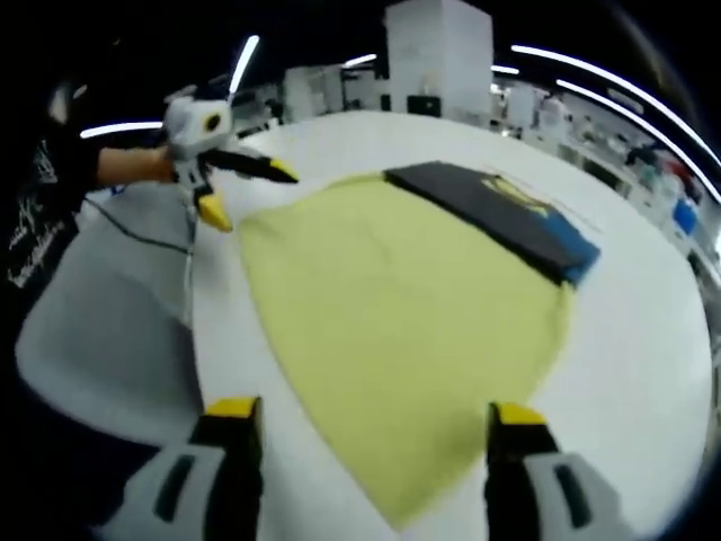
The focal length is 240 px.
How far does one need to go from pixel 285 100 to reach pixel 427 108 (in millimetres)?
4042

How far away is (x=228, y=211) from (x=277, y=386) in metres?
0.336

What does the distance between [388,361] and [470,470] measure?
89mm

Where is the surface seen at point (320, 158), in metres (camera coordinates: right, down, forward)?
(-0.114, -0.306, 0.484)

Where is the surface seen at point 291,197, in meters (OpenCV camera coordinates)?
(-0.122, -0.143, 0.336)

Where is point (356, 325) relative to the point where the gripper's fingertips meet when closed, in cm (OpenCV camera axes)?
(-2.1, -2.9, 4.2)

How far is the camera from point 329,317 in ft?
0.576

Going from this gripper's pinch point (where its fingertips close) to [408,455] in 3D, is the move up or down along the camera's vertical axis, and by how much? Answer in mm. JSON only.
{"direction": "down", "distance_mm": 36}

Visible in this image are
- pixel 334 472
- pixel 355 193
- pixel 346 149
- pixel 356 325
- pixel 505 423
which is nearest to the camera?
pixel 505 423

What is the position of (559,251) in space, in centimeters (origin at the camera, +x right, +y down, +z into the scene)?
(21.7, -4.3, 20.4)

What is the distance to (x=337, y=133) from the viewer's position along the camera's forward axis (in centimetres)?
73.2

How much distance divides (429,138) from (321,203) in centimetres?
53.1

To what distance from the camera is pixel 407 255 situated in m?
0.219

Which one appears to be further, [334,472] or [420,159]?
[420,159]

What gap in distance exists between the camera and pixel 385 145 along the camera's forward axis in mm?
532

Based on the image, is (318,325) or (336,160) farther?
(336,160)

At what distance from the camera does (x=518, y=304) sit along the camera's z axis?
170mm

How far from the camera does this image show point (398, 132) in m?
0.680

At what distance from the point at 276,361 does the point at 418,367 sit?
0.097 meters

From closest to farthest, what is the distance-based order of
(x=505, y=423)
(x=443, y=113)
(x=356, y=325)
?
(x=505, y=423) → (x=356, y=325) → (x=443, y=113)

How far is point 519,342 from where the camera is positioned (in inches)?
5.75

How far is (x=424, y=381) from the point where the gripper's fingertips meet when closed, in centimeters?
2.4

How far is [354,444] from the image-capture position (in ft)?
0.369

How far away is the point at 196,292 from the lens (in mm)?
206

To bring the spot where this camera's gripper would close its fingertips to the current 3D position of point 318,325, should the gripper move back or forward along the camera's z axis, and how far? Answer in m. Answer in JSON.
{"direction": "forward", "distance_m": 0.044}

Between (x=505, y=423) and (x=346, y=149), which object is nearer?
(x=505, y=423)
